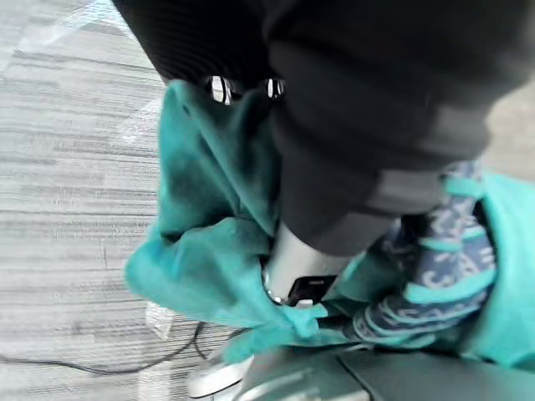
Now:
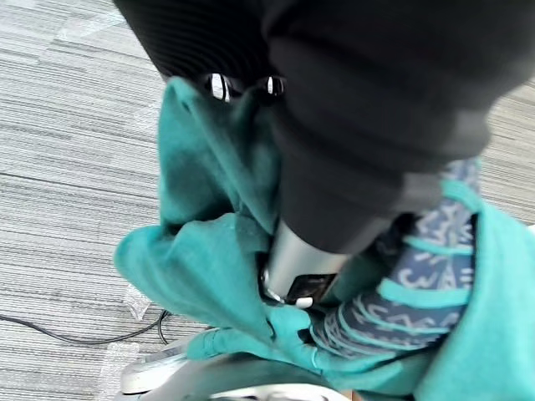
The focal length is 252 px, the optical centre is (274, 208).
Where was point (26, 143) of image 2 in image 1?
[9, 173]
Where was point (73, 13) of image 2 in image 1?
[31, 19]
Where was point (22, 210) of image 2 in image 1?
[20, 247]
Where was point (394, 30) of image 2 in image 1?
on the gripper
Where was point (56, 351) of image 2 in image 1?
[89, 383]
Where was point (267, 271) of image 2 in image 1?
moved
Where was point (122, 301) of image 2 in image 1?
[144, 323]
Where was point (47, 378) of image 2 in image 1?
out of view
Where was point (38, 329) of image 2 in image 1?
[66, 365]
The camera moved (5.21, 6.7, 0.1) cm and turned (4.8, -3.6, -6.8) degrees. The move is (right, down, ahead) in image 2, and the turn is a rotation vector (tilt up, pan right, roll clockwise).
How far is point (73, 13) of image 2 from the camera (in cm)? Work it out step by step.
In image 1: (31, 19)
Lens distortion: too large to triangulate
Depth by eye: about 83.6 cm
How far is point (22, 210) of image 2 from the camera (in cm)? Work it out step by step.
In image 1: (20, 247)
Lens distortion: small
Corrected for the turn = (20, 247) rotated by (-4.8, 3.6, 6.8) degrees = (44, 238)
Disparity in y = 238 - 210 = 28 px
Pixels from centre = 238 - 208 = 30 px
Depth = (focal length * move down - pixels from centre * move ahead) / disparity = (252 * 6.7 - 30 * 0.1) / 28 = (1688.4 - 3) / 28 = 1685.4 / 28 = 60.2 cm
